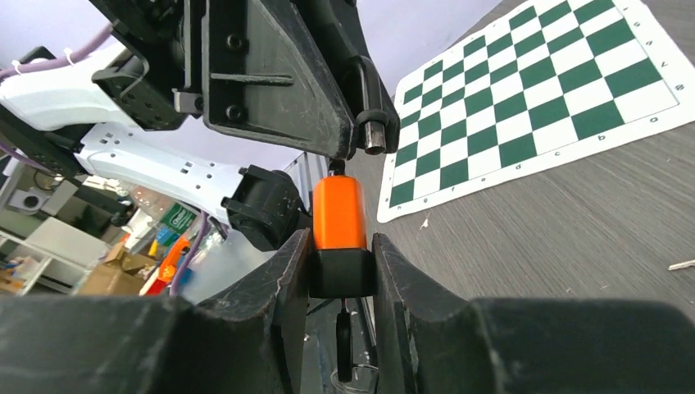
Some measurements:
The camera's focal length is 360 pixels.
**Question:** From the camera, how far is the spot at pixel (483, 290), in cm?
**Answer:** 31.1 cm.

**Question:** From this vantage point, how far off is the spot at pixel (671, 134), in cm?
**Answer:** 28.1 cm.

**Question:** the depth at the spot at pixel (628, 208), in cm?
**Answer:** 27.1 cm.

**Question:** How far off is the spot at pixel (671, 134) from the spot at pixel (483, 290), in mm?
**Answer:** 195 mm.

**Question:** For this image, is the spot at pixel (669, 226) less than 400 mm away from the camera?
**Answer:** Yes.

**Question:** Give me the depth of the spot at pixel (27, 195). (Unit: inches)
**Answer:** 28.1 in.

